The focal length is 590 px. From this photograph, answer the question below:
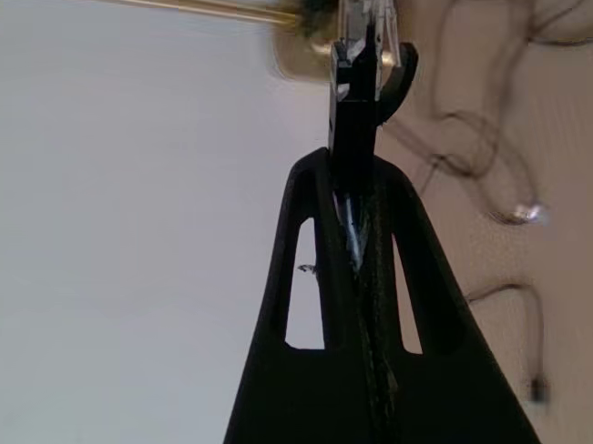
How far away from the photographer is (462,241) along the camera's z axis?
557mm

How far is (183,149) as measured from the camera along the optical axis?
1.866ft

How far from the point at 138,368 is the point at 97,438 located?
0.06 meters

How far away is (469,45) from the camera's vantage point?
0.56 m

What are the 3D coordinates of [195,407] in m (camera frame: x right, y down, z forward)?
(-0.089, 0.161, 0.526)

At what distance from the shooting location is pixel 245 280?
0.57 m

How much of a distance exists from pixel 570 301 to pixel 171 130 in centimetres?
37.8

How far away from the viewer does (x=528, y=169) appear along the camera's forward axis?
19.56 inches

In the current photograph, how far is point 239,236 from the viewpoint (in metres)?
0.58

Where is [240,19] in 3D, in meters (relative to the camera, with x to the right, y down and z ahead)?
(-0.061, -0.219, 0.634)

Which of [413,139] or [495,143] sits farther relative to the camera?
[413,139]

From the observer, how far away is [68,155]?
513 mm

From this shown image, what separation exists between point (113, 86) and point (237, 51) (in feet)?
0.47

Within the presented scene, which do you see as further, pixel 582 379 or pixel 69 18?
pixel 69 18

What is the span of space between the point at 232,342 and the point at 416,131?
28.3cm

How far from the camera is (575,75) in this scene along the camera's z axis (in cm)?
46.0
